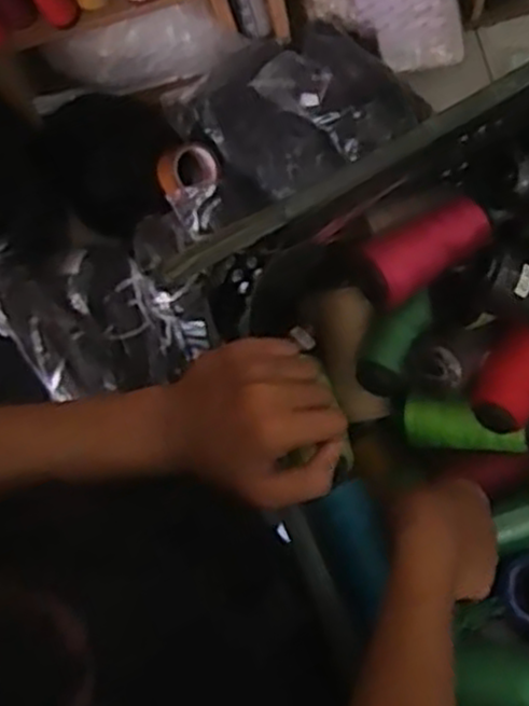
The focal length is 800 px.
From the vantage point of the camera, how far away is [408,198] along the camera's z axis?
612mm

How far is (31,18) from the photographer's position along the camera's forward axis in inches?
42.78

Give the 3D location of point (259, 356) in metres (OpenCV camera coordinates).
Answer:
(-0.002, 0.000, 0.495)

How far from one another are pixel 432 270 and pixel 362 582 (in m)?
0.22

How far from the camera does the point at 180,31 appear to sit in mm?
1236

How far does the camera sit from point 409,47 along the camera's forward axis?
1.29 metres

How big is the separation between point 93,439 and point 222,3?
0.91 metres

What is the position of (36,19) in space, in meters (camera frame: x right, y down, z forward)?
(-0.307, -0.453, 1.090)

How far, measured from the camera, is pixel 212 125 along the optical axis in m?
1.31

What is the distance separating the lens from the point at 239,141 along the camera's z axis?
129.5 centimetres

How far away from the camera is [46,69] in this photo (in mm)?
1294

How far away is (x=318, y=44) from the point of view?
4.131 ft

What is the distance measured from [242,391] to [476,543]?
7.78 inches

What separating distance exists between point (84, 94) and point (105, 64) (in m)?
0.10

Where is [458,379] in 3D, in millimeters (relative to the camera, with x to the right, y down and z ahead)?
(140, 19, 571)

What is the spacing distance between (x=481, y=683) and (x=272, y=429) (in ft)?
0.79

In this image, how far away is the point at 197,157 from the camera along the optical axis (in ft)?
4.33

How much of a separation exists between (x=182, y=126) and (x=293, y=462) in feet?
3.41
